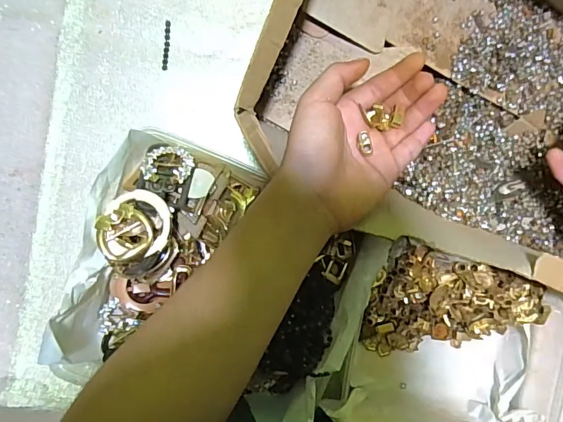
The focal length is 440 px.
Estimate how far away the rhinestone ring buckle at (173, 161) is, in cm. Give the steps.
Edges: (139, 166), (194, 166)
True span ≈ 4.0 cm
Span in the image = 194 − 139 = 55 px
Distance from the camera = focal length × true span ÷ span in the image = 440 × 4.0 ÷ 55 = 32.0 cm
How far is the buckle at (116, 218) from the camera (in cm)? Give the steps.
Edges: (95, 225), (171, 225)
True span ≈ 5.4 cm
Span in the image = 171 − 95 = 76 px
Distance from the camera = focal length × true span ÷ span in the image = 440 × 5.4 ÷ 76 = 31.3 cm
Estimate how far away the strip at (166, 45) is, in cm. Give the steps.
Edges: (168, 19), (164, 70)
True span ≈ 4.4 cm
Span in the image = √((168 − 164)² + (70 − 19)²) = 51 px
Distance from the camera = focal length × true span ÷ span in the image = 440 × 4.4 ÷ 51 = 38.0 cm
